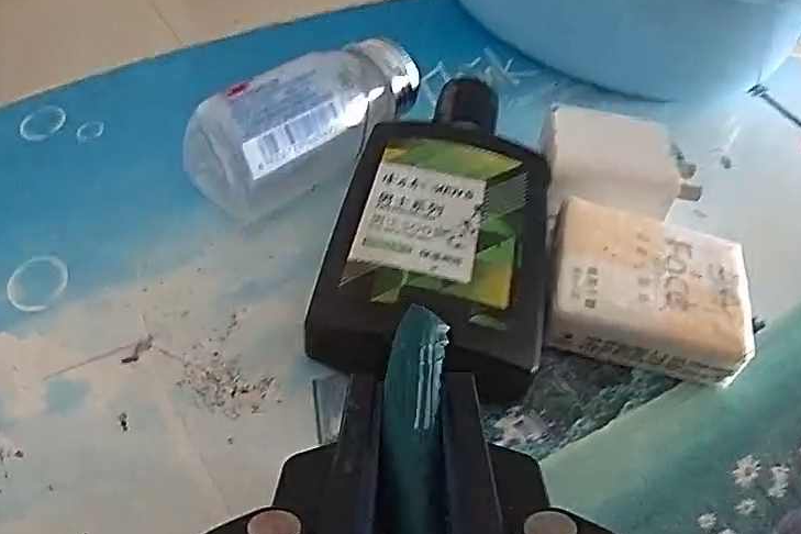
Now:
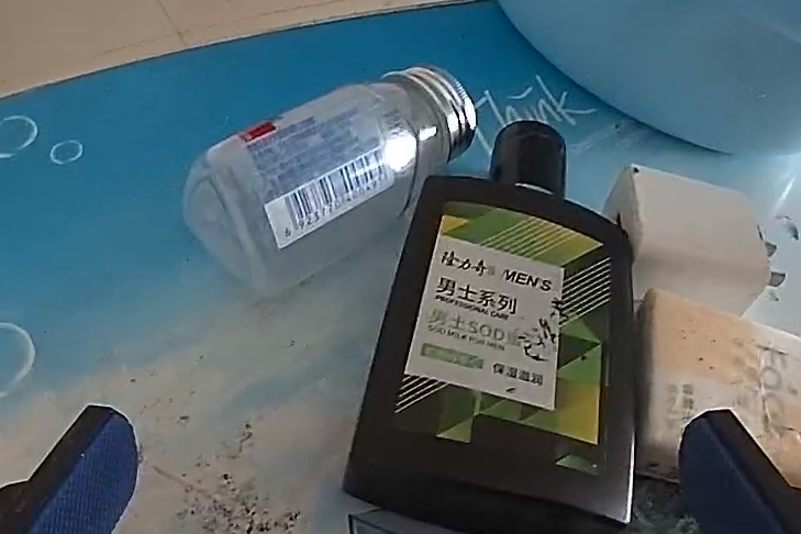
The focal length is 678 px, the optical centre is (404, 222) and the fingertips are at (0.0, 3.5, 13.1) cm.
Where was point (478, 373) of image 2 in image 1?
[407, 257]
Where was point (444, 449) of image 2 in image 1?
[376, 311]
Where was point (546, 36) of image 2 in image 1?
[491, 14]
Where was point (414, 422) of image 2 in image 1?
[352, 291]
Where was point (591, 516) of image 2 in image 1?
[504, 365]
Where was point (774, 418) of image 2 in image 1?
[676, 295]
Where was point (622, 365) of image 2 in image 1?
[536, 253]
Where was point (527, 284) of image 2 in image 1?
[453, 194]
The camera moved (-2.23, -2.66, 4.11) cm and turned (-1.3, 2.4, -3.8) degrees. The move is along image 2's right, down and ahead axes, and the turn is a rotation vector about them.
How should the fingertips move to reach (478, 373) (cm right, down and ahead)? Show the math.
Same point in image 1: (407, 257)
Lens distortion: small
Corrected for the turn = (407, 257) rotated by (1.3, -2.4, 3.8) degrees = (377, 241)
Parallax in y = 241 - 373 = -132 px
Pixels from centre = 241 - 222 = 19 px
Depth = (focal length · move down - pixels from centre · move ahead) / parallax = (678 · (-2.66) - 19 · 4.11) / (-132) = (-1803.48 - 78.09) / (-132) = -1881.57 / (-132) = 14.3 cm
Right of the camera = (x - centre x) · depth / focal length = (478 - 404) · 14.3 / 678 = 1.6 cm
Down from the camera = (y - centre y) · depth / focal length = (373 - 222) · 14.3 / 678 = 3.2 cm
Offset = (right, down, depth) - fingertips = (1.6, 3.2, 14.3) - (0.0, 3.5, 13.1) = (1.6, -0.3, 1.2) cm
Is that point where the fingertips would close? maybe
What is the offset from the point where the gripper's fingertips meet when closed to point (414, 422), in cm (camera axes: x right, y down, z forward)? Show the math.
Same point in image 1: (352, 291)
Lens distortion: small
Corrected for the turn = (352, 291) rotated by (1.3, -2.4, 3.8) degrees = (320, 271)
Parallax in y = 271 - 422 = -151 px
Pixels from centre = 271 - 222 = 49 px
Depth = (focal length · move down - pixels from centre · move ahead) / parallax = (678 · (-2.66) - 49 · 4.11) / (-151) = (-1803.48 - 201.39) / (-151) = -2004.87 / (-151) = 13.3 cm
Right of the camera = (x - centre x) · depth / focal length = (414 - 404) · 13.3 / 678 = 0.2 cm
Down from the camera = (y - centre y) · depth / focal length = (422 - 222) · 13.3 / 678 = 3.9 cm
Offset = (right, down, depth) - fingertips = (0.2, 3.9, 13.3) - (0.0, 3.5, 13.1) = (0.2, 0.4, 0.2) cm
Is that point where the fingertips would close? yes
